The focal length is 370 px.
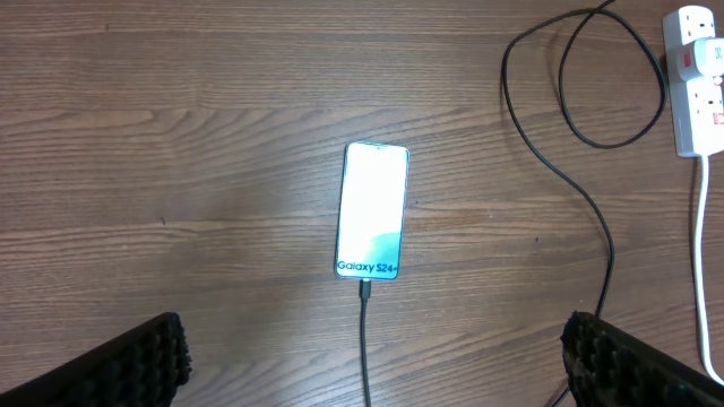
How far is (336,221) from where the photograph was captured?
432 millimetres

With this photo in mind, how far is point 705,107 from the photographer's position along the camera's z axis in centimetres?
50.6

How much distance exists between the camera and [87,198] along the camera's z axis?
38.5 cm

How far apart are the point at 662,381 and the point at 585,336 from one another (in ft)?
0.068

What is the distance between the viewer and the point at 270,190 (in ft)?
1.376

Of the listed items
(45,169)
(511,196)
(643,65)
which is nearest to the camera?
(45,169)

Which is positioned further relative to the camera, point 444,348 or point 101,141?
point 444,348

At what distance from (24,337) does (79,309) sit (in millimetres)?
56

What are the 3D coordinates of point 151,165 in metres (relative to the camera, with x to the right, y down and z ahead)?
(-0.231, -0.042, 0.398)

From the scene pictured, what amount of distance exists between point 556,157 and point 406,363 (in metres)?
0.331

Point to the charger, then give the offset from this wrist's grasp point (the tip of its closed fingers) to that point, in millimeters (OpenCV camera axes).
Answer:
(364, 338), offset (3, 125, 338)

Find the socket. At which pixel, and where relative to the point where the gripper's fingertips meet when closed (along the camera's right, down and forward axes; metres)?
(699, 78), offset (0.467, -0.208, 0.409)

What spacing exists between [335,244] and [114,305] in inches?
9.58

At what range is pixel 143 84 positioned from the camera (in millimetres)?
399

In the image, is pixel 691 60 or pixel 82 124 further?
pixel 691 60

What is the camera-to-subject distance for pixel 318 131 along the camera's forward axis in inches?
17.01

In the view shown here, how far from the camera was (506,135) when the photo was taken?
47.7cm

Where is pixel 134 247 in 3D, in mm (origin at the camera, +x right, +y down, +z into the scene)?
(-246, 46, 392)

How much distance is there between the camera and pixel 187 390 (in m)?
0.398
